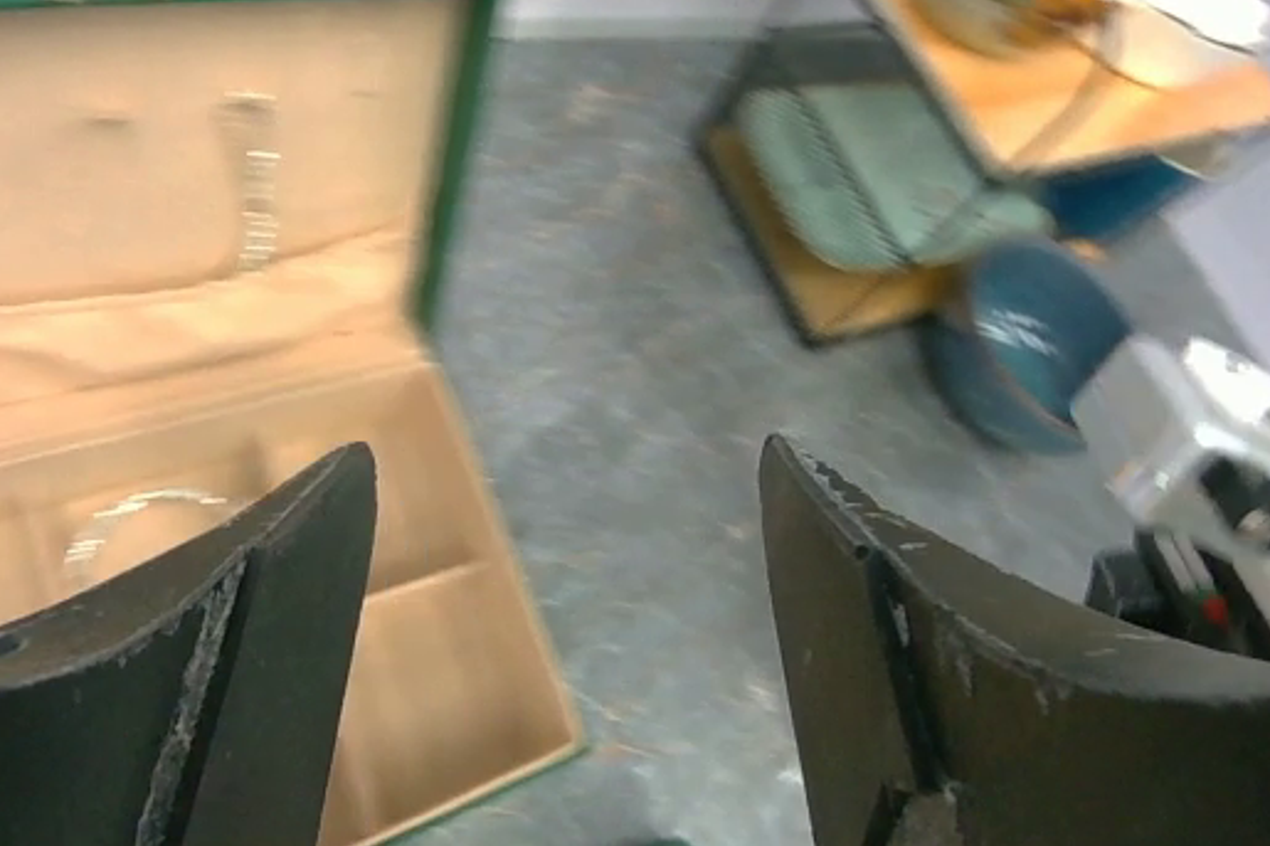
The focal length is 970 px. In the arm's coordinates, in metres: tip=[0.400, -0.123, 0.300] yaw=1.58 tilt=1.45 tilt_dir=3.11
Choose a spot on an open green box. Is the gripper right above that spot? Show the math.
Open green box: pixel (462, 117)
Spot straight below the gripper: (321, 762)
Gap right in the picture ≈ 0.000 m
Gap up in the picture ≈ 0.184 m
Picture right, in the arm's axes = (cos(yaw), sin(yaw)) = (cos(1.58), sin(1.58)) = (-0.009, 1.000)
Picture up, in the arm's axes = (-sin(yaw), cos(yaw)) = (-1.000, -0.009)
Move = gap right × picture right + gap up × picture up = 0.000 × (-0.009, 1.000) + 0.184 × (-1.000, -0.009) = (-0.184, -0.002) m
Goal = tip + move = (0.400, -0.123) + (-0.184, -0.002) = (0.216, -0.125) m
Length of the move = √((-0.184)² + (-0.002)²) = 0.184 m
Lined up (within 0.02 m)? 0.184 ≥ 0.02, so no
